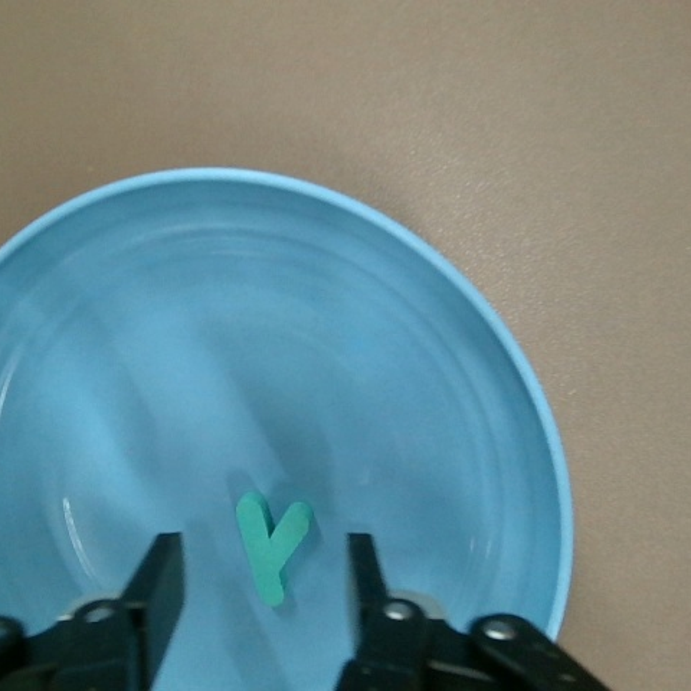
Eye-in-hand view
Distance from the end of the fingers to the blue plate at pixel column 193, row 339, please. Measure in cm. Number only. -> 7.0
